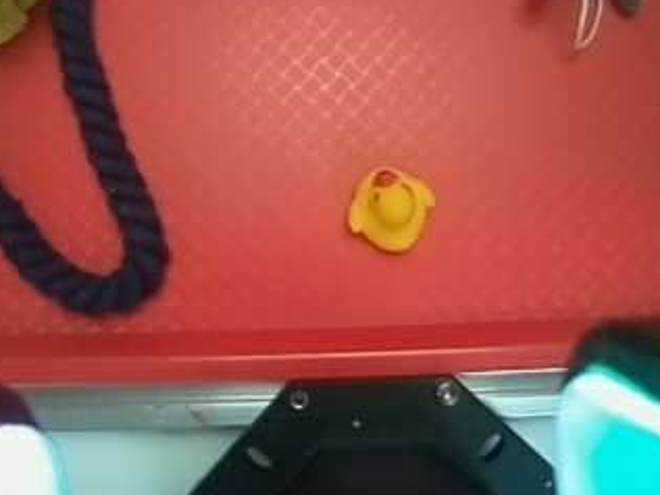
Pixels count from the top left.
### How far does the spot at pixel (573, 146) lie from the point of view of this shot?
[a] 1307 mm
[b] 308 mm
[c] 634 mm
b

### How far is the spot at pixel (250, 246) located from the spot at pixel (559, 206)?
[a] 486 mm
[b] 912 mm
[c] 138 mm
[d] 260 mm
c

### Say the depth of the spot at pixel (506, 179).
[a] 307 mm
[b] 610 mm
a

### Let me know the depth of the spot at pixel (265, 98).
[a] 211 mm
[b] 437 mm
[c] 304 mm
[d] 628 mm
c

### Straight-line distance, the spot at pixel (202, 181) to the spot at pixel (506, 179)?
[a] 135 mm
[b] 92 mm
a

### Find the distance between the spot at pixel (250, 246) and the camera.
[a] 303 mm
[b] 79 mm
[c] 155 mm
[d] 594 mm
a

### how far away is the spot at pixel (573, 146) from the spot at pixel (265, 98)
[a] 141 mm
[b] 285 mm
a

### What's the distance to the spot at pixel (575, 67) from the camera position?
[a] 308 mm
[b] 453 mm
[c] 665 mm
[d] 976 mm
a

